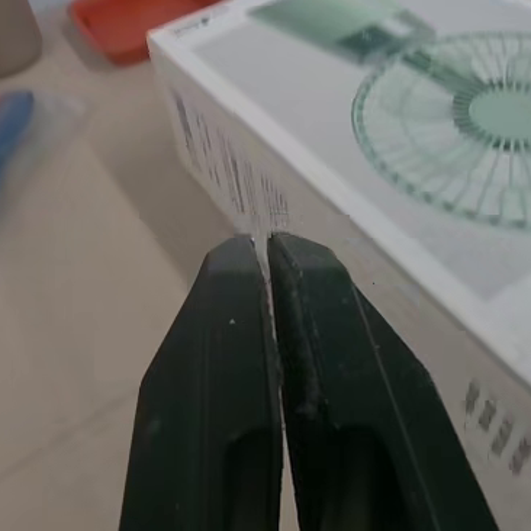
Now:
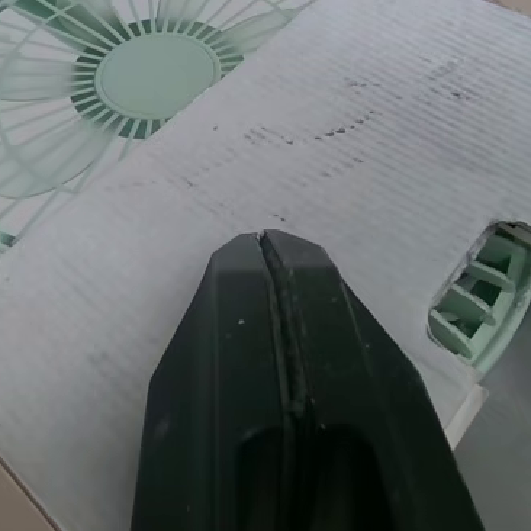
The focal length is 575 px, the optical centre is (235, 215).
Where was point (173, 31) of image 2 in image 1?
[521, 88]
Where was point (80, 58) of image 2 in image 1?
[455, 97]
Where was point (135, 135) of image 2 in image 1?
[504, 147]
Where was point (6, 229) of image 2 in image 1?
[426, 193]
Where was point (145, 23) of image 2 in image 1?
[499, 81]
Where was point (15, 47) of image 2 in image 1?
[407, 87]
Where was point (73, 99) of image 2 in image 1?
[455, 121]
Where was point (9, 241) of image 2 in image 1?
[429, 200]
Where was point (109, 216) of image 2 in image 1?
[495, 193]
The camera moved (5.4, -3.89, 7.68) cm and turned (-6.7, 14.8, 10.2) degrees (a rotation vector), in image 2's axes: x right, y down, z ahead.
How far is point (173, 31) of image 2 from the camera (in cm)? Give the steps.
In image 1: (521, 88)
Lens distortion: small
Corrected for the turn = (521, 88) rotated by (6.7, -14.8, -10.2) degrees = (330, -5)
Parallax in x = 330 − 173 = 157 px
Pixels from centre = 330 − 235 = 95 px
Depth = (focal length × move right − pixels from centre × move ahead) ÷ parallax = (575 × 5.4 − 95 × 7.68) ÷ 157 = (3105 − 729.6) ÷ 157 = 2375.4 ÷ 157 = 15.1 cm
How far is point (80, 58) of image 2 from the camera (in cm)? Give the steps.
In image 1: (455, 97)
Lens distortion: small
Corrected for the turn = (455, 97) rotated by (6.7, -14.8, -10.2) degrees = (273, 10)
Parallax in x = 273 − 80 = 193 px
Pixels from centre = 273 − 235 = 38 px
Depth = (focal length × move right − pixels from centre × move ahead) ÷ parallax = (575 × 5.4 − 38 × 7.68) ÷ 193 = (3105 − 291.84) ÷ 193 = 2813.16 ÷ 193 = 14.6 cm
